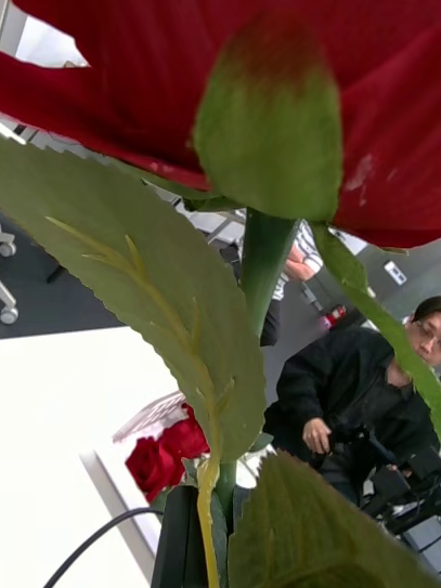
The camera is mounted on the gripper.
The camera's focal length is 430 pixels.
Guess how far point (61,499) is from the lens. Give it in cm. Looks like 52.9 centimeters.
Camera distance of point (42,281)? Give it in cm. It's roughly 196.6 centimeters from the lens.
Report the depth value at point (74,348). Give it in cm. Maybe 72.5 centimeters.
Point (55,483) closer than 30 centimeters to the lens? no
Is point (129,480) nearer than 30 centimeters to the camera or not? no
How much distance separates the camera from point (37,253)? Give it in cm. It's about 206.8 centimeters away.
Not the pixel distance, the real one: how far is point (61,499) from point (78,573)? Give it in cm. My estimate is 8.4 centimeters.
